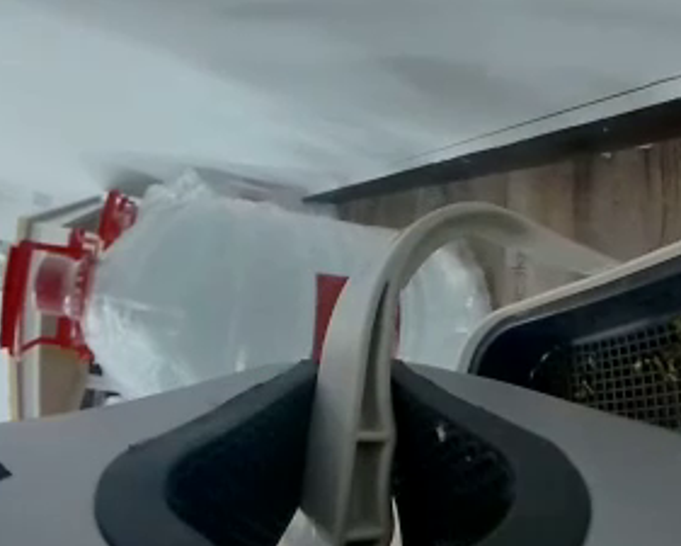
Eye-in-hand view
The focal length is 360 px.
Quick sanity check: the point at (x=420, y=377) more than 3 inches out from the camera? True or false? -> True.
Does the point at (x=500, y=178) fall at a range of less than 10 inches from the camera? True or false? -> False.
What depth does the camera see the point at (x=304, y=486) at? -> 3.9 inches.
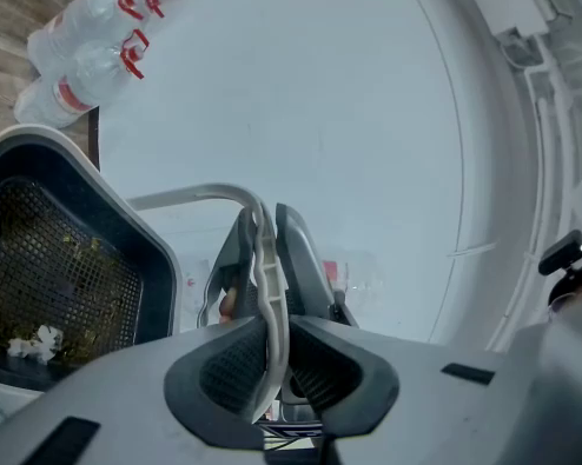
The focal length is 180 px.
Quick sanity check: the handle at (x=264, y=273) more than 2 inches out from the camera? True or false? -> True.
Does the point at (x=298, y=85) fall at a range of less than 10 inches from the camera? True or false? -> False.
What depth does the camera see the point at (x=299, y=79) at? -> 14.9 inches.
